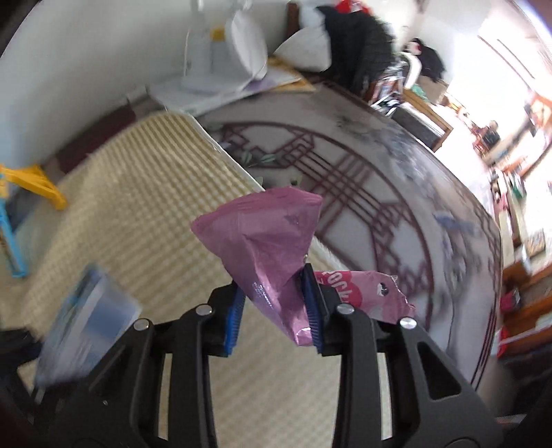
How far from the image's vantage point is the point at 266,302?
101 millimetres

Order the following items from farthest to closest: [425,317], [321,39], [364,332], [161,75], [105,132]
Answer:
[321,39]
[161,75]
[105,132]
[425,317]
[364,332]

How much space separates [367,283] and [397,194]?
0.806ft

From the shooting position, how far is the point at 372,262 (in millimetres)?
237

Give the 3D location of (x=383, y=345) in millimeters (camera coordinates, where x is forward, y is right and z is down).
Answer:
(63, 41, 49)

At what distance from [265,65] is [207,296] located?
0.470 m

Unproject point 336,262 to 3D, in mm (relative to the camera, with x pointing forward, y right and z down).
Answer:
(227, 67, 50)

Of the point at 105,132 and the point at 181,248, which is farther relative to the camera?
the point at 105,132

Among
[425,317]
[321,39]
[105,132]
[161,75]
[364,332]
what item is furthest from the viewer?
[321,39]

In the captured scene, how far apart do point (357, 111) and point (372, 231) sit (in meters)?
0.331

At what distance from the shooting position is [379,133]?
1.312 feet

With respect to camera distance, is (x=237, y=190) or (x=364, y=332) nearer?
(x=364, y=332)

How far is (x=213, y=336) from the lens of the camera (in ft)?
0.221

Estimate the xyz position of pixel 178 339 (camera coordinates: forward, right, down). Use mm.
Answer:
(58, -33, 42)

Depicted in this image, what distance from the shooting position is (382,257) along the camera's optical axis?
244mm

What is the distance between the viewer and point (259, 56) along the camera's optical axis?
1.207 feet

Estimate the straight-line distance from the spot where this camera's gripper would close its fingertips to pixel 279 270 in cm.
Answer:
2.7

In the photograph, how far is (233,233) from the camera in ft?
0.318

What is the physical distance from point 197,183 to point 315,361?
241mm

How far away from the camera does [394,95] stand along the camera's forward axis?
48.98 inches

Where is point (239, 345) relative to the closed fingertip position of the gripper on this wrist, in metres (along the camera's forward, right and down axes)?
(0.040, -0.035, 0.081)

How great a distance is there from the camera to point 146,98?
33.4 cm

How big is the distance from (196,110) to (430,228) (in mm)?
445

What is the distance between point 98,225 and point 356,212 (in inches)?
13.27

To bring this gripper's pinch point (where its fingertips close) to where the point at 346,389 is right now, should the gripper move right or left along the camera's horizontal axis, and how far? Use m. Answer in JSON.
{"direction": "right", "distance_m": 0.018}

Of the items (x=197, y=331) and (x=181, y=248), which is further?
(x=181, y=248)

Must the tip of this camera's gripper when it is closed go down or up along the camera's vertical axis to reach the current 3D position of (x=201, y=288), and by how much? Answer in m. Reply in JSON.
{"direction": "down", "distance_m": 0.033}
